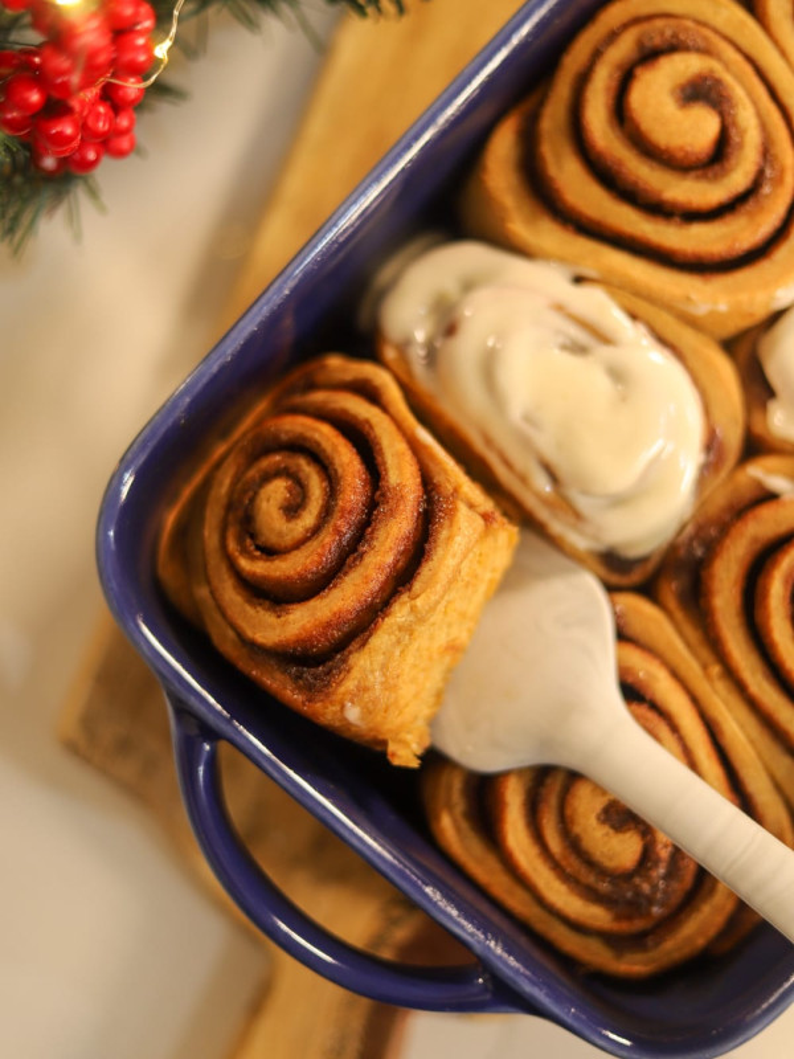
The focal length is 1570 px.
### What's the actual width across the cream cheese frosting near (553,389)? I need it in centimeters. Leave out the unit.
4

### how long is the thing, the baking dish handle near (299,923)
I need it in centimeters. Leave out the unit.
10

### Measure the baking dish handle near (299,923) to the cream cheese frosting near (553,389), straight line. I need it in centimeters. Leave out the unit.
13

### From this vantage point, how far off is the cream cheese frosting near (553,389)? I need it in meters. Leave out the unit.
0.34

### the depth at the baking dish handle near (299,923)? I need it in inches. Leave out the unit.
13

